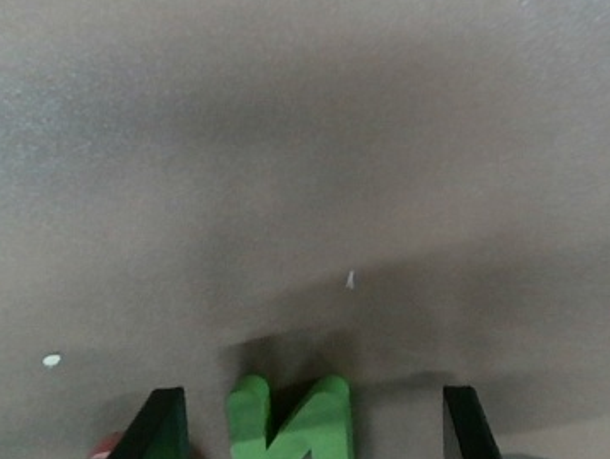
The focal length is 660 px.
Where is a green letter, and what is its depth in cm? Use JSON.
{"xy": [321, 424], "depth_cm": 15.8}
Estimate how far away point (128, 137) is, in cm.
15.5
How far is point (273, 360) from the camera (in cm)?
16.5
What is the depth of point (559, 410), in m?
0.159
